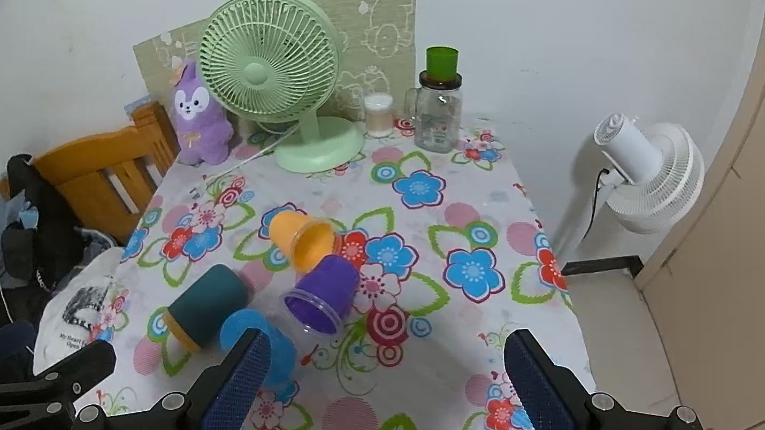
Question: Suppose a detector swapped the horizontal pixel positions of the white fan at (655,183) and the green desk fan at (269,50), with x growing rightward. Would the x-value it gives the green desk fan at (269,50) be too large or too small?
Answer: Too large

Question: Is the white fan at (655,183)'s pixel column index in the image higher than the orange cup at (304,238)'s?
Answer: Yes

